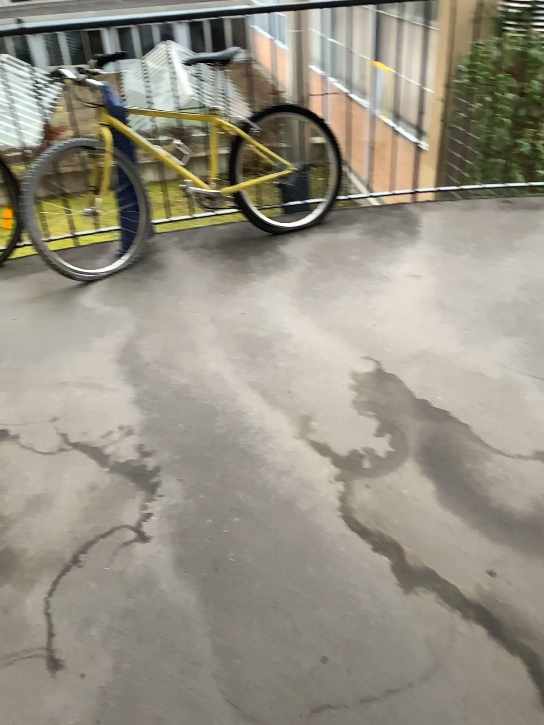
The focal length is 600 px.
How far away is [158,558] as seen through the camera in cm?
159

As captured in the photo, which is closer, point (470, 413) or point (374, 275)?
point (470, 413)

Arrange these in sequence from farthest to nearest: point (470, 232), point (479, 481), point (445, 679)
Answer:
point (470, 232)
point (479, 481)
point (445, 679)

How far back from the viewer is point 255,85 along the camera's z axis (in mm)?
2965

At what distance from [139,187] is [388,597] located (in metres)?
2.26

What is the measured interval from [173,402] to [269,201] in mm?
1461

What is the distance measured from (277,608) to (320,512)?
313mm

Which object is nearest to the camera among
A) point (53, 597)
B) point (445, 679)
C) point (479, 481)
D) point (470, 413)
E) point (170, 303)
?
point (445, 679)

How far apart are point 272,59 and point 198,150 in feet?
1.92

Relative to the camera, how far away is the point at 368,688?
1.29 metres

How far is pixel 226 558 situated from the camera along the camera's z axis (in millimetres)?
1575

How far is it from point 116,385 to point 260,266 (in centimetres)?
103

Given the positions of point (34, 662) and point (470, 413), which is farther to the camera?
point (470, 413)

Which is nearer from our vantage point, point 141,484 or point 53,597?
point 53,597

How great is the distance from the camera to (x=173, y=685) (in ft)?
4.31

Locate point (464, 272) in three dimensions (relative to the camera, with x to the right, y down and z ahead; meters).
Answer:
(0.89, -0.38, 2.76)

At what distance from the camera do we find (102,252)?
2.90 meters

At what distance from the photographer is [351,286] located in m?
2.71

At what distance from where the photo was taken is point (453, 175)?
335 cm

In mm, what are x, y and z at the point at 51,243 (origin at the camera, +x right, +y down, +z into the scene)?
(-985, -498, 2693)

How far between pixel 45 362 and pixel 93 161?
0.98 meters

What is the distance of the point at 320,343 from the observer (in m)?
2.37

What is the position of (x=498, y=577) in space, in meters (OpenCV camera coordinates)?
(0.56, 0.55, 1.48)
